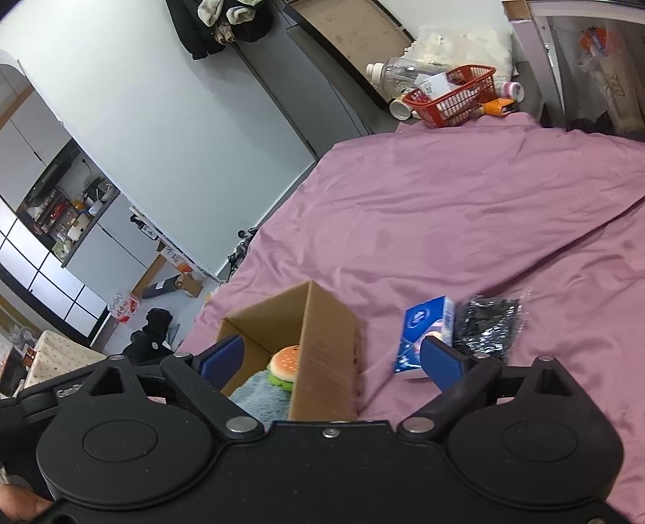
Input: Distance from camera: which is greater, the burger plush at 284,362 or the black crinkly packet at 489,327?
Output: The burger plush
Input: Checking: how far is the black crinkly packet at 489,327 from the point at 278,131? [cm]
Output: 165.2 cm
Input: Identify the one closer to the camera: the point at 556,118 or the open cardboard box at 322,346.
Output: The open cardboard box at 322,346
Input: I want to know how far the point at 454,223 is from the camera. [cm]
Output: 36.8 cm
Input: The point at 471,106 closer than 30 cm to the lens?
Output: No
